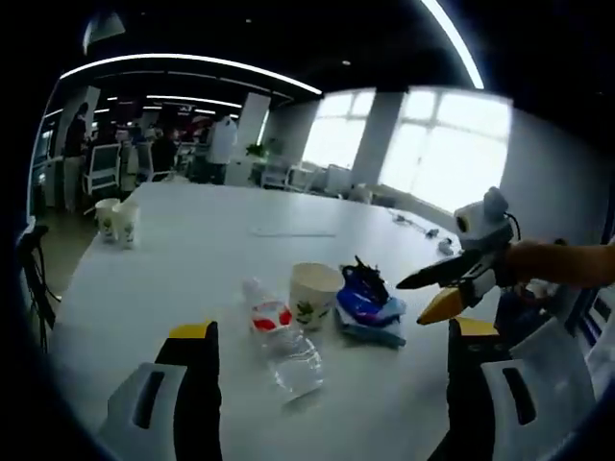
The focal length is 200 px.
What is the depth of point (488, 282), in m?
0.16
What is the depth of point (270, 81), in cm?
374.7
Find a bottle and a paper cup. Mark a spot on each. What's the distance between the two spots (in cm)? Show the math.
Bottle: at (291, 355), depth: about 17.7 cm
Paper cup: at (317, 282), depth: about 27.5 cm
Offset in the image plane: about 6.0 cm
Depth offset = 27.5 - 17.7 = 9.8 cm
Straight-line distance = sqrt(offset in the image plane^2 + depth offset^2) = sqrt(6.0^2 + 9.8^2) = 11.5 cm
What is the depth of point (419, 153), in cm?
248.0
